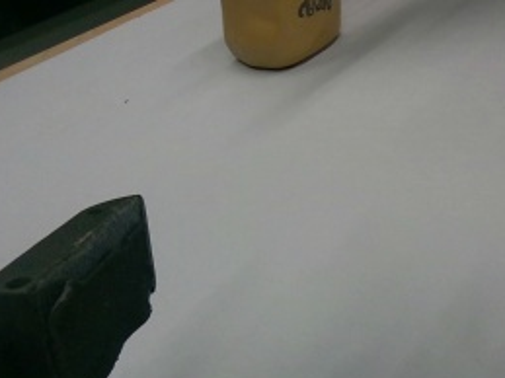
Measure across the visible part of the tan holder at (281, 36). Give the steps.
True size ≈ 7.8 cm
Opposite edges: (225, 35), (338, 35)
Size in the image = 338 - 225 = 113 px
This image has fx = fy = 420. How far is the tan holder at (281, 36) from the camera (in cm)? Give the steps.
Distance from the camera = focal length * true size / size in the image = 420 * 7.8 / 113 = 29.0 cm
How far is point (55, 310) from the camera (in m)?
0.065
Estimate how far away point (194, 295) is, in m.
0.164
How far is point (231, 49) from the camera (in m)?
0.293
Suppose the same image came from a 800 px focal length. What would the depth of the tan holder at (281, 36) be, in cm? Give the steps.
Distance from the camera = focal length * true size / size in the image = 800 * 7.8 / 113 = 55.2 cm
